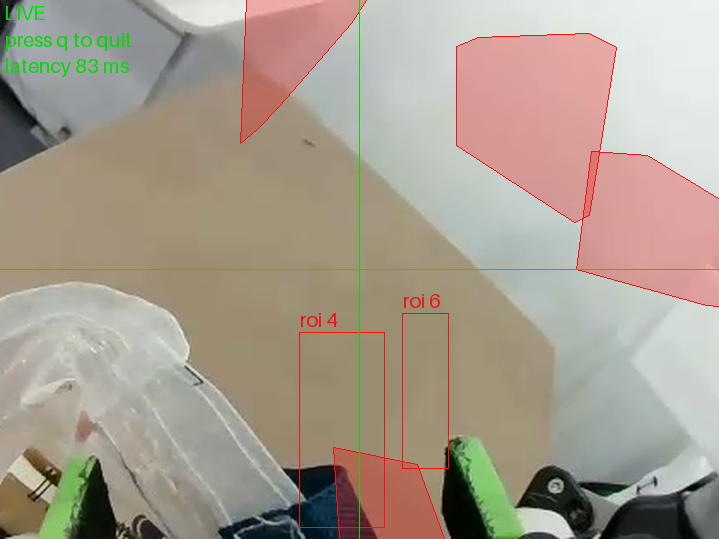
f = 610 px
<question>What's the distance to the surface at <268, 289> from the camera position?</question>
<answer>Maybe 55 cm.</answer>
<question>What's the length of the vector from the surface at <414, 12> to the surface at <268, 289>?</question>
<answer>Best guess: 98 cm.</answer>
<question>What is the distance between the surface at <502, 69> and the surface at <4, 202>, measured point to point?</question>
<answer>Estimated: 113 cm.</answer>
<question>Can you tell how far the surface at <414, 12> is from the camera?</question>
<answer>Roughly 130 cm from the viewpoint.</answer>
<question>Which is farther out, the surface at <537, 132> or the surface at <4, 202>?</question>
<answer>Looks like the surface at <537, 132>.</answer>
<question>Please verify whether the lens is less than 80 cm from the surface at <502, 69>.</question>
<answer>No.</answer>
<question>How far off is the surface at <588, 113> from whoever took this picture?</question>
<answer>128 cm or so.</answer>
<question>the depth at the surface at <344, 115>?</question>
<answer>Roughly 148 cm from the viewpoint.</answer>
